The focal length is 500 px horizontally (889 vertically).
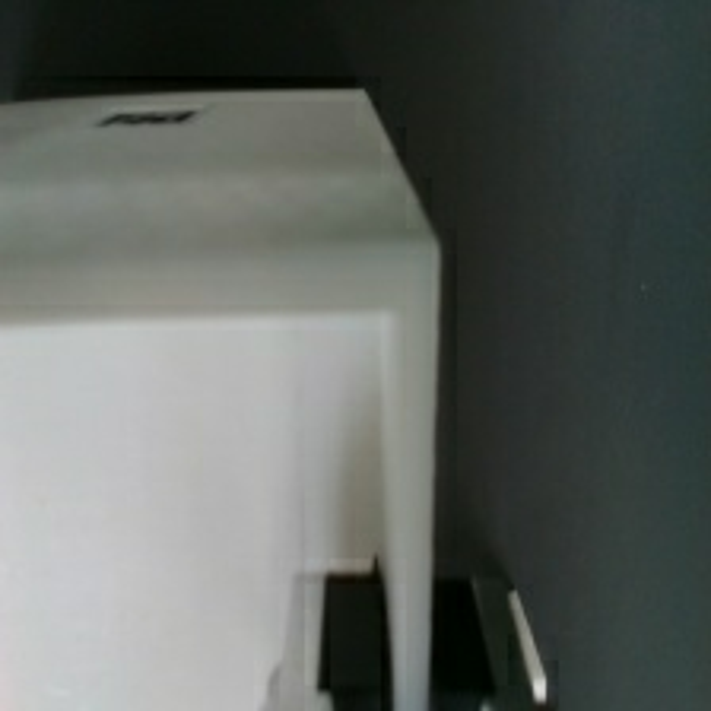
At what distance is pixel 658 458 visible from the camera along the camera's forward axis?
0.203m

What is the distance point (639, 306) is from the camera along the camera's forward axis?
19.0 cm

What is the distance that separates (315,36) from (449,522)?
115 mm

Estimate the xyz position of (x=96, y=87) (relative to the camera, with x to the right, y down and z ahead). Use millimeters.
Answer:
(-85, -48, 163)

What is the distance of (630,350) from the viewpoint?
0.634ft

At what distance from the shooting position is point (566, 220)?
0.182m

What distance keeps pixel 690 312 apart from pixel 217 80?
0.180 m

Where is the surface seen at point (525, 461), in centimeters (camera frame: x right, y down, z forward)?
(6.5, 2.5, 19.9)

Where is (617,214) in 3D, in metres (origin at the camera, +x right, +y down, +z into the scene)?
(0.093, -0.028, 0.183)

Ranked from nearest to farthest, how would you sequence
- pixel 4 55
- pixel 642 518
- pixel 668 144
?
1. pixel 4 55
2. pixel 668 144
3. pixel 642 518

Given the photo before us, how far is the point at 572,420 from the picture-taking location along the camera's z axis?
0.197 metres

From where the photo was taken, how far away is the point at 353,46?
6.51 inches

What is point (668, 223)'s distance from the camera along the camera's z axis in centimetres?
18.5

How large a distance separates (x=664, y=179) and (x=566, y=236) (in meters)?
0.037

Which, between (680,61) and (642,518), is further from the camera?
(642,518)

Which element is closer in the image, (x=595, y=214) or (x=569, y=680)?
(x=595, y=214)

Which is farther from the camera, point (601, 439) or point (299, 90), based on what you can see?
point (601, 439)

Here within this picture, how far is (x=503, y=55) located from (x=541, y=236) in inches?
1.54

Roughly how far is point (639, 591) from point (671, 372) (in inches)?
2.20

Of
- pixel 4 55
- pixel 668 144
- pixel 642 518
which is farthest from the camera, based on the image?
pixel 642 518

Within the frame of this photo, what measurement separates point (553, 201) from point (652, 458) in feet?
0.250

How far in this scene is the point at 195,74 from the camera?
164mm

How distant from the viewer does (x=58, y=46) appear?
0.523 ft
